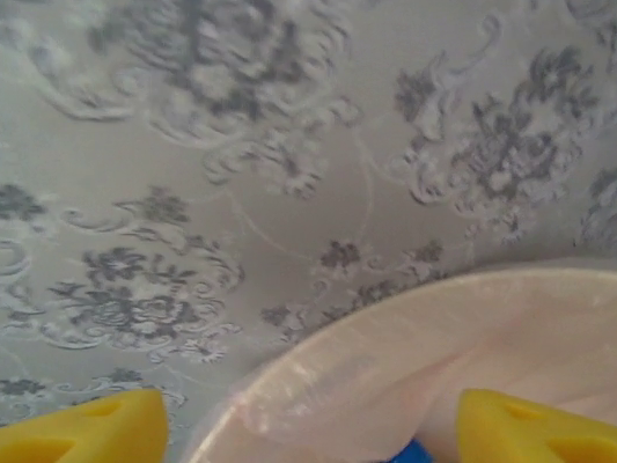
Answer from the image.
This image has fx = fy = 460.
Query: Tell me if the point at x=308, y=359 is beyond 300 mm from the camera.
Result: No
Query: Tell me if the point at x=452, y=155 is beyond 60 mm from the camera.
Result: Yes
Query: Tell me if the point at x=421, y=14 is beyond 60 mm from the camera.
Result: Yes
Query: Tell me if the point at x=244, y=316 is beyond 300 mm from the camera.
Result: No
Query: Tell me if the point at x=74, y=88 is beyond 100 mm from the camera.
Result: No
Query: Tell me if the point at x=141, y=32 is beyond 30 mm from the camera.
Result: Yes
